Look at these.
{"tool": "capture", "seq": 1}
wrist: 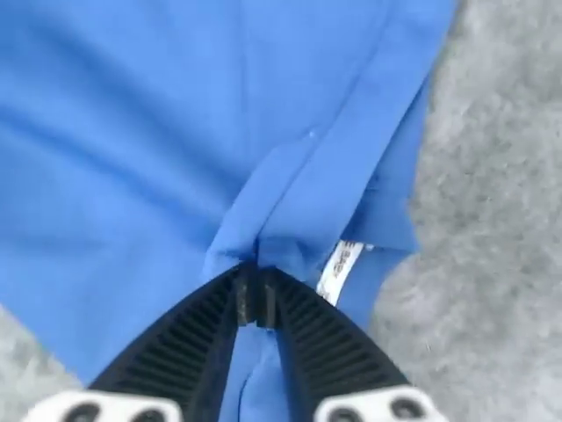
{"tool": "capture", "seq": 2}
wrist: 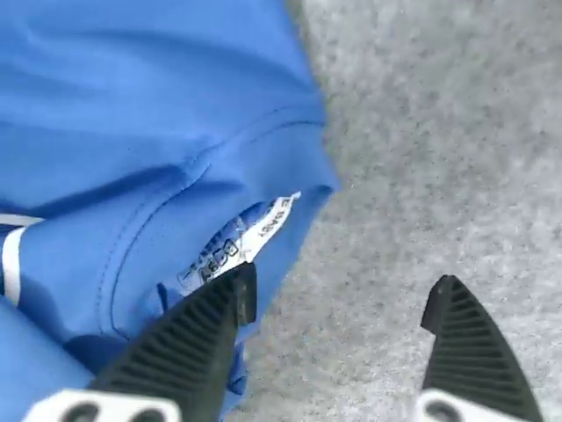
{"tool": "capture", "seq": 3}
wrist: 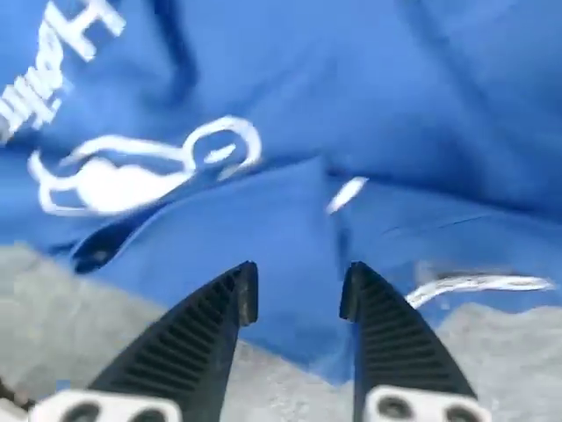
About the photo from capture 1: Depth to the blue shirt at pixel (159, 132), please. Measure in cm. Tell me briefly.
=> Maybe 13.0 centimeters.
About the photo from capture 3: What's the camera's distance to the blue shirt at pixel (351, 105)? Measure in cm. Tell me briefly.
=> Estimated at 16.0 centimeters.
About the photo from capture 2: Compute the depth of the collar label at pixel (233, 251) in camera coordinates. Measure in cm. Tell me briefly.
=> It's about 13.2 centimeters away.
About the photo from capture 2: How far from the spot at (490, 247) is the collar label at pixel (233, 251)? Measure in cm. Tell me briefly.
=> I'd say 9.7 centimeters.
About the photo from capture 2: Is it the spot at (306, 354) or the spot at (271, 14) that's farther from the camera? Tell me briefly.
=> The spot at (306, 354) is the farther one.
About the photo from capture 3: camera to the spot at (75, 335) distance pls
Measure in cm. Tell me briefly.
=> Its depth is about 21.9 centimeters.
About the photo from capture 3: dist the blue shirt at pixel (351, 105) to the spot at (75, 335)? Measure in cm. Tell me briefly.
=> Estimated: 19.0 centimeters.
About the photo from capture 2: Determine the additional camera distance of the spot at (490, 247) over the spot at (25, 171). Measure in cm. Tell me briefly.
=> by 2.3 centimeters
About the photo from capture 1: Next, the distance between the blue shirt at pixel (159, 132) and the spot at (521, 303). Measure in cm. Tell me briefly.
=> Approximately 16.8 centimeters.
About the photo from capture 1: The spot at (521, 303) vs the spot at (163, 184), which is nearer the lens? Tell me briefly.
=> The nearer one is the spot at (163, 184).
